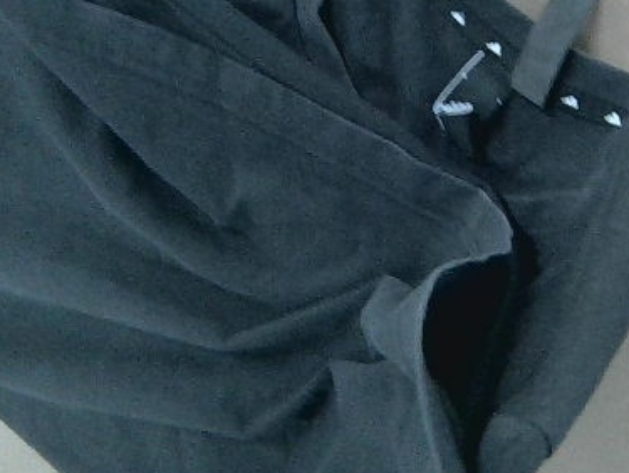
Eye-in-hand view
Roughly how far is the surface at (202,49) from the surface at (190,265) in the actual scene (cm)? Roughly 9.4 centimetres.
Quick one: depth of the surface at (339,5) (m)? Around 0.321 metres.
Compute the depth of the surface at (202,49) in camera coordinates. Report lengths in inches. It's 12.7 inches away.
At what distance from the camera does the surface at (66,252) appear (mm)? 375 millimetres.
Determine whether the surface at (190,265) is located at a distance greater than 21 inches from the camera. no
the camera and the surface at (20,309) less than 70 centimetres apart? yes
